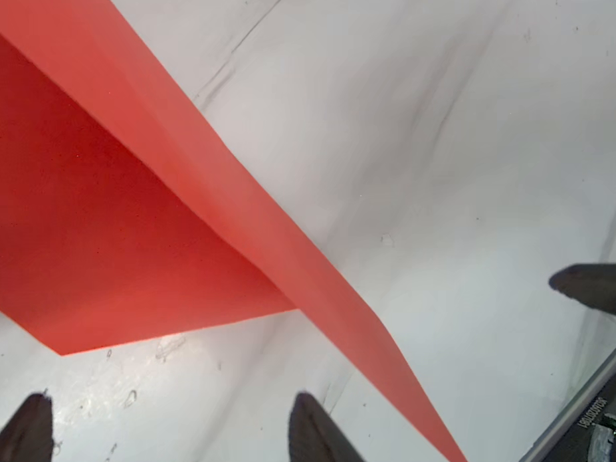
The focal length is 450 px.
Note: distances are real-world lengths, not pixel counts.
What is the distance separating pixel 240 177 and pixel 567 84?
339 mm

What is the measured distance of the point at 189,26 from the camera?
0.558 ft

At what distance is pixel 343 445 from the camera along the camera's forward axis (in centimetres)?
8.7

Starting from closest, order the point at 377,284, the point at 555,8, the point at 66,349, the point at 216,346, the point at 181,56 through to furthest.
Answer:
1. the point at 66,349
2. the point at 181,56
3. the point at 216,346
4. the point at 377,284
5. the point at 555,8

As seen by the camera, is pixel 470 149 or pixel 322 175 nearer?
pixel 322 175

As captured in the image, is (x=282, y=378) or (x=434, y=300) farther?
(x=434, y=300)

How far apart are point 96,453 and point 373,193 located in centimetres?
17.7

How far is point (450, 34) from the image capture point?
0.305m

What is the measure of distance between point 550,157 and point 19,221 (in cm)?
38.8

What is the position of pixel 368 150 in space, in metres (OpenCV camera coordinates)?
(0.029, -0.041, 0.254)

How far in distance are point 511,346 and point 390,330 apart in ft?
0.428

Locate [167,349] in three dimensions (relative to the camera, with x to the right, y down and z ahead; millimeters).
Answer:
(-55, 44, 174)

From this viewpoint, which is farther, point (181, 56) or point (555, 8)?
point (555, 8)

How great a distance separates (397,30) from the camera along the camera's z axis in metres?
0.267

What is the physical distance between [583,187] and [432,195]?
8.28 inches

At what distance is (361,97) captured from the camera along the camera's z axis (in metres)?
0.248

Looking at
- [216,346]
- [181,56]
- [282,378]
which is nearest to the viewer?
[181,56]

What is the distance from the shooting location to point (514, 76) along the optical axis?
0.363m

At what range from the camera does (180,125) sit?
159 millimetres

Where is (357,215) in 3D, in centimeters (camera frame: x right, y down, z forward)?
(2.3, -0.8, 25.0)

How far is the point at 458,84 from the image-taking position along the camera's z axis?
312 millimetres

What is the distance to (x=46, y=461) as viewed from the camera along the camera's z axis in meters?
0.086

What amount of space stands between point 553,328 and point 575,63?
0.199m
